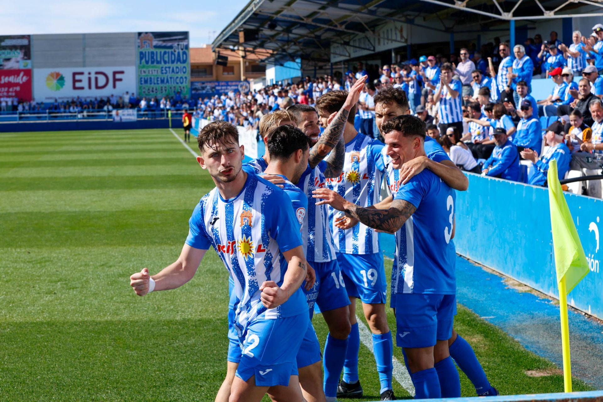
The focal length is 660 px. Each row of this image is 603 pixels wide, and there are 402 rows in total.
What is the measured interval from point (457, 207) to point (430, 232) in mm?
5870

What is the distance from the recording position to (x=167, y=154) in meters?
26.3

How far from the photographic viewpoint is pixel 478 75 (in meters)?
15.8

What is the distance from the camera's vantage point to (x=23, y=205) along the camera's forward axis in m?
13.8

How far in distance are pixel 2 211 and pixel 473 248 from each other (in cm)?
917

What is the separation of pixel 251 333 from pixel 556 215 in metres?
1.49

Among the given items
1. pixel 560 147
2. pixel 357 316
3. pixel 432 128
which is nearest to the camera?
pixel 357 316

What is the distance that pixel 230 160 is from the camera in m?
3.16

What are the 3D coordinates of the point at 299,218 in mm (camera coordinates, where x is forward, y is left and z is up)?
(3703, 11, -99)

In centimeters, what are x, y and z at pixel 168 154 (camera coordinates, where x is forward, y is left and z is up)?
(2616, 525, 182)

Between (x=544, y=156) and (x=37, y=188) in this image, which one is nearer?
(x=544, y=156)

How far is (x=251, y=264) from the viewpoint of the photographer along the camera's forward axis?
10.3 feet

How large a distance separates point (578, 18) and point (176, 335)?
55.8 ft

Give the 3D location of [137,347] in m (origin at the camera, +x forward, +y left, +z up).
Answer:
(5.49, 1.36, -1.21)

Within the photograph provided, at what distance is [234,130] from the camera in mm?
3289

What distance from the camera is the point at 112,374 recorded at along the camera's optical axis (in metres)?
4.89

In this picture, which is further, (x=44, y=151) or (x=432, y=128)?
(x=44, y=151)

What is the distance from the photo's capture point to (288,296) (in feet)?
9.78

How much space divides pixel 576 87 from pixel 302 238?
10750mm

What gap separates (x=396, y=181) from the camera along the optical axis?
4.29 metres

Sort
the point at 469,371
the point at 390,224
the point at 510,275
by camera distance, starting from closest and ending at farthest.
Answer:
the point at 390,224 < the point at 469,371 < the point at 510,275

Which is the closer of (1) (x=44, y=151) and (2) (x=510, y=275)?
(2) (x=510, y=275)

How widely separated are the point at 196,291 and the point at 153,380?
250cm
